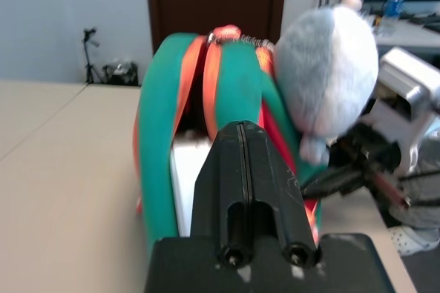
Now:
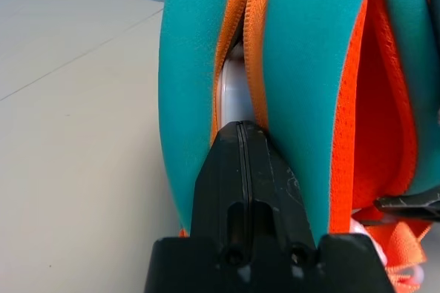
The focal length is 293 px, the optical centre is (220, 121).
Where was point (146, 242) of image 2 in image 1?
[138, 283]
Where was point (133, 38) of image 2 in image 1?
[71, 119]
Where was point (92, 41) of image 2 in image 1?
[32, 129]
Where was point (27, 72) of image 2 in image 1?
out of view
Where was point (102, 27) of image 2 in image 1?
[37, 114]
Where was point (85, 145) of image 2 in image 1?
[59, 222]
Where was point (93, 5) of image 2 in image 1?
[20, 93]
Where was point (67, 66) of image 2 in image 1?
[15, 156]
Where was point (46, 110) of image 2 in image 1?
[8, 201]
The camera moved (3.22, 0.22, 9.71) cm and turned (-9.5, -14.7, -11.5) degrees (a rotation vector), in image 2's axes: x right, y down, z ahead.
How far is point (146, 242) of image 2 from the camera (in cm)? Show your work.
Match in image 1: (138, 283)
Lens distortion: small
Corrected for the turn = (138, 283) rotated by (9.5, 14.7, 11.5) degrees = (195, 209)
Shift in x = 195 − 146 = 49 px
Pixels from centre = 195 − 220 = -25 px
Depth = (focal length × move right − pixels from centre × move ahead) ÷ shift = (293 × 3.22 − (-25) × 9.71) ÷ 49 = (943.46 − (-242.75)) ÷ 49 = 1186.21 ÷ 49 = 24.2 cm
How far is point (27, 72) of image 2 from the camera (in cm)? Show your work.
Match in image 1: out of view, so can't triangulate
Estimated depth ≈ 43.1 cm
